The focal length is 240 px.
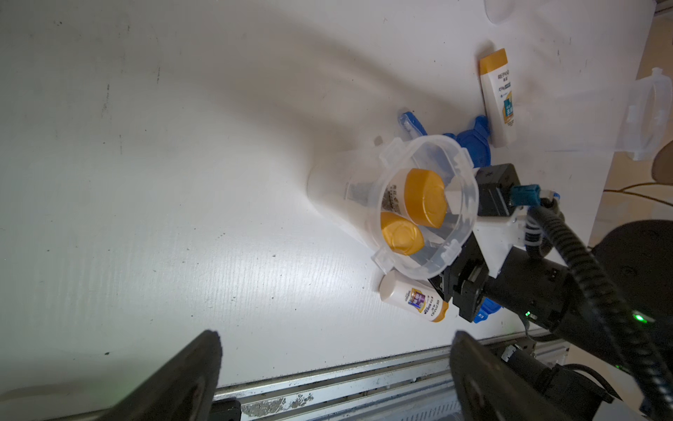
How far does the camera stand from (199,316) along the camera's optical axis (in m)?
0.224

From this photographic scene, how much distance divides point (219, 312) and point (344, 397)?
0.209 meters

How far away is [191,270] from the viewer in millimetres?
215

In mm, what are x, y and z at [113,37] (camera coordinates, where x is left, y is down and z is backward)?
(161, -117, -169)

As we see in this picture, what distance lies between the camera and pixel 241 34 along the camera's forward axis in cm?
20.1

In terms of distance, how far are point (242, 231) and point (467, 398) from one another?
0.668ft

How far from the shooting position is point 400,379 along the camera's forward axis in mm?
354

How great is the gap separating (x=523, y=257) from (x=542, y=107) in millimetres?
307

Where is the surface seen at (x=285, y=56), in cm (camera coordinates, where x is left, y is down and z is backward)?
(4.6, -13.4, -21.9)

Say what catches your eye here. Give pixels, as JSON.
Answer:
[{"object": "empty clear jar", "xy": [648, 116]}]

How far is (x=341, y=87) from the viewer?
0.245 metres

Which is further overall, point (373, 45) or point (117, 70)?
point (373, 45)

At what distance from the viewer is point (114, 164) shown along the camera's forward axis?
0.593 feet

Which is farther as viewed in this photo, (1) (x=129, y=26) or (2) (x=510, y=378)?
(1) (x=129, y=26)

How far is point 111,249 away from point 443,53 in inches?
15.54

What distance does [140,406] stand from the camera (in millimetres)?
60

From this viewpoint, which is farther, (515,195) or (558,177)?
(558,177)

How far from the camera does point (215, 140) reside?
0.676 ft
